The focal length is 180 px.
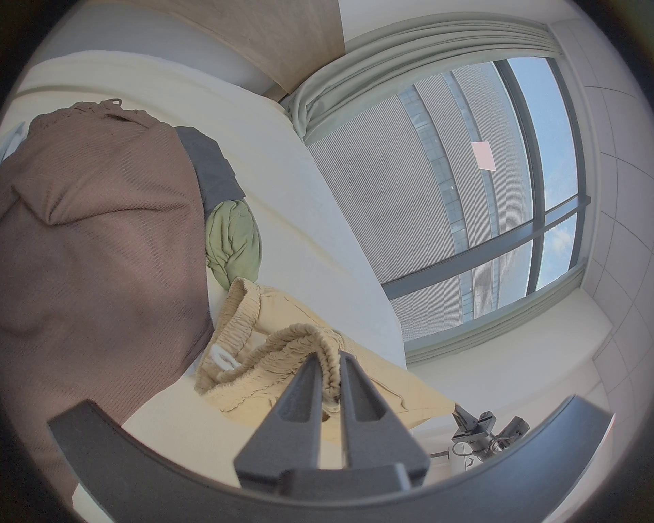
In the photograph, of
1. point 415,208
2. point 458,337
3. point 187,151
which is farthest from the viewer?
point 458,337

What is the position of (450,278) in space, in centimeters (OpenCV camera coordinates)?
(105.5, 14.1, 131.3)

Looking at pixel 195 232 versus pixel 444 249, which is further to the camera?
pixel 444 249

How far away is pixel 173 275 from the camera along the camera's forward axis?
13.1 centimetres

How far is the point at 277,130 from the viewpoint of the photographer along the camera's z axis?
0.584 metres

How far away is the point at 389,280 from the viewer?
4.987ft

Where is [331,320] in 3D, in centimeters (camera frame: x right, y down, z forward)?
(1.2, 14.6, 43.1)

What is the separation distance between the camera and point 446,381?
1.441 metres

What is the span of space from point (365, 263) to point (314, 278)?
714 millimetres

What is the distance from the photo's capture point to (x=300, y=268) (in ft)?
1.295

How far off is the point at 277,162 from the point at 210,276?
1.382 feet

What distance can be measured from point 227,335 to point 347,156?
1.177 meters

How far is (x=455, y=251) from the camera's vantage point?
4.176ft

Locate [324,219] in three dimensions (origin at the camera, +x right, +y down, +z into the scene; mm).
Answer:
(-10, -168, 677)

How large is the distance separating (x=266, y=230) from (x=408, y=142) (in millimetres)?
1107

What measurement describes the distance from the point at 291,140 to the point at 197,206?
0.741 metres

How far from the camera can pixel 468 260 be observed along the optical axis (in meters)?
1.196

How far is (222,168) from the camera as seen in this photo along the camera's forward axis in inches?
8.47

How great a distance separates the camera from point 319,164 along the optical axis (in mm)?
1068

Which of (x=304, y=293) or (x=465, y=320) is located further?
(x=465, y=320)

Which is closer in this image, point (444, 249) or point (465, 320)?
point (444, 249)

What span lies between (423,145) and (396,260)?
0.885 metres

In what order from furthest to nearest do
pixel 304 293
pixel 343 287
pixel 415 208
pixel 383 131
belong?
pixel 415 208 > pixel 383 131 > pixel 343 287 > pixel 304 293
